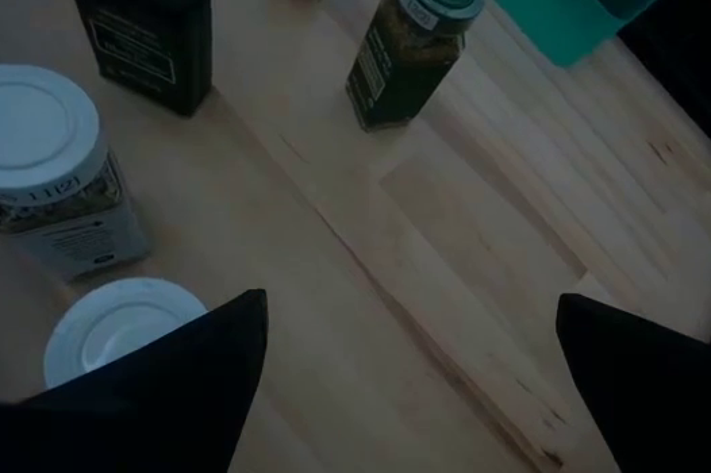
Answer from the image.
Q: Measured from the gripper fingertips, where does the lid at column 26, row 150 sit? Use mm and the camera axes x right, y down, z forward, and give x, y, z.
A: (-118, -43, 24)
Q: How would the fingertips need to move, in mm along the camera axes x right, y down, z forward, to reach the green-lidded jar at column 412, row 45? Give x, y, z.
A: (8, -119, 128)
